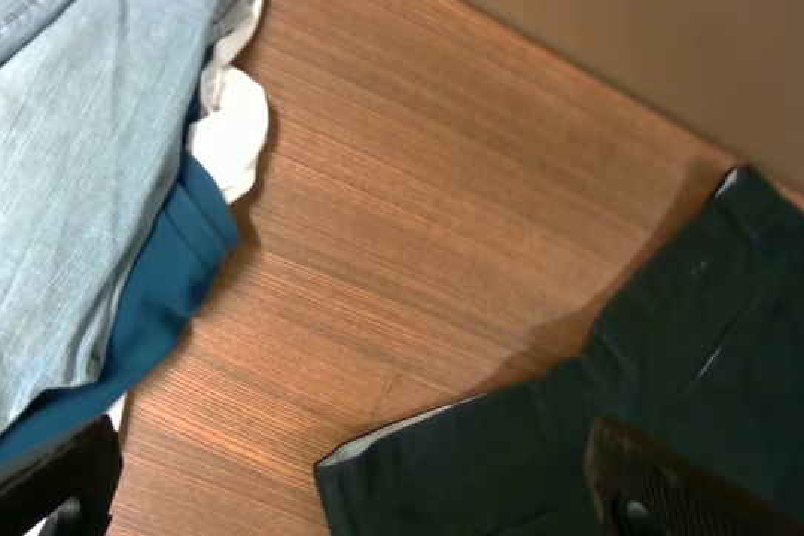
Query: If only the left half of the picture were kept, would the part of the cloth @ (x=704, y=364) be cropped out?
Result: yes
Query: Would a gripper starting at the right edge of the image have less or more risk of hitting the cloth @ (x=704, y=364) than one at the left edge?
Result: more
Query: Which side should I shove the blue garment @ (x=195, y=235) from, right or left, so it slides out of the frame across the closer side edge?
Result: right
